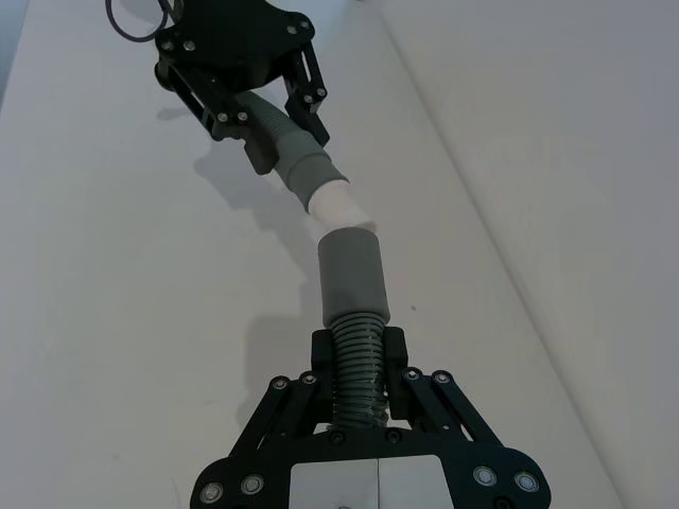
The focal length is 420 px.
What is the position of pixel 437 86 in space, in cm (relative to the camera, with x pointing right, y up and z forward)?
(13.1, 23.0, 56.7)

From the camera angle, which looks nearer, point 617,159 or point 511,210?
point 617,159

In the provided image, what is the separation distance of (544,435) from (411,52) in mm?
491

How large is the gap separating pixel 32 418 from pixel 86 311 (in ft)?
0.21

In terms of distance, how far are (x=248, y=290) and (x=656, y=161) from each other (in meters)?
0.37

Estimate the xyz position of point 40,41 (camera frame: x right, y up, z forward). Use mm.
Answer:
(-254, 180, 349)

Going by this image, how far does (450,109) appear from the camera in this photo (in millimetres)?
557

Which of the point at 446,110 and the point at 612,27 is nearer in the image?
the point at 612,27

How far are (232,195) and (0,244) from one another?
0.514 ft

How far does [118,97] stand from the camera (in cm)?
35.1

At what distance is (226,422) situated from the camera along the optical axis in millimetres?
255

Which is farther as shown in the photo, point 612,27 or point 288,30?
point 612,27

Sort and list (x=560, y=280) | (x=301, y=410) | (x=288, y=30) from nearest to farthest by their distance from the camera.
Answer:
(x=301, y=410) < (x=288, y=30) < (x=560, y=280)

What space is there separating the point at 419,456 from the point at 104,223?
10.83 inches

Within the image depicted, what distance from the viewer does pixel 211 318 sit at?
0.939 feet

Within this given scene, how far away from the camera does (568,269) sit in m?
0.44

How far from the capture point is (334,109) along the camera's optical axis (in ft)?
1.51

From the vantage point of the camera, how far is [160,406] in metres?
0.25

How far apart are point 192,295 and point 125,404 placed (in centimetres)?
8.0

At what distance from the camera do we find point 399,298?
14.57 inches

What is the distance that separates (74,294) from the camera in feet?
0.86

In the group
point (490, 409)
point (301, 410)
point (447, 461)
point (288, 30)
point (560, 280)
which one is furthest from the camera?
point (560, 280)

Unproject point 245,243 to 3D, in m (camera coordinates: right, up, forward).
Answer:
(-0.075, 0.009, 0.327)
